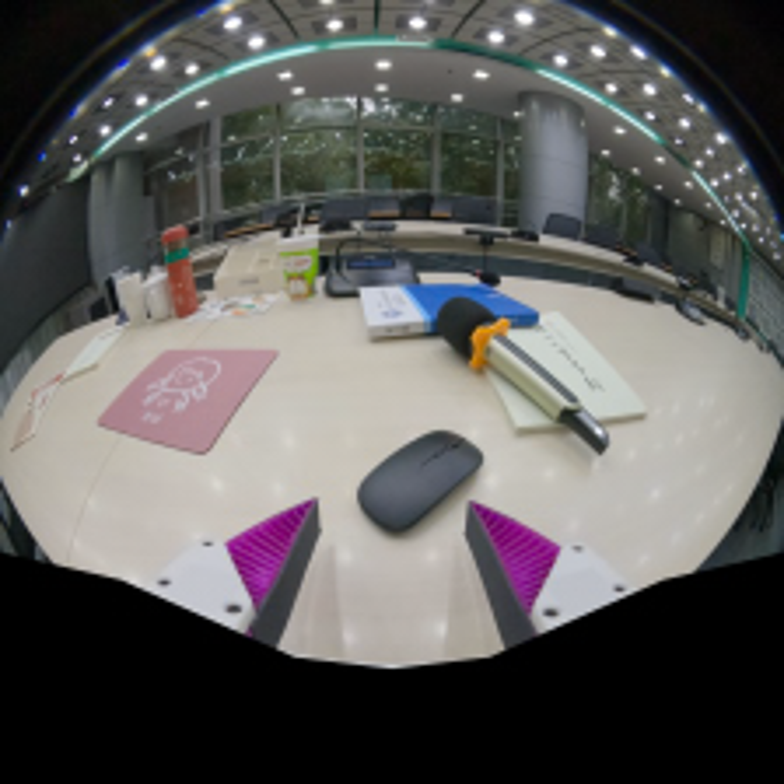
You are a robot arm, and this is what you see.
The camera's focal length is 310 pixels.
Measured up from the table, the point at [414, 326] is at 2.1 centimetres.
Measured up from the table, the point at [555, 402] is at 3.4 centimetres.
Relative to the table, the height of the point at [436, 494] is 1.7 centimetres.
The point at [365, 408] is 0.0 centimetres above the table.
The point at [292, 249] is 11.5 centimetres above the table.
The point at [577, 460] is 0.0 centimetres above the table.
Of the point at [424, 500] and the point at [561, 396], the point at [561, 396] is higher.
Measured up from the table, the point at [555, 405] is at 3.1 centimetres.
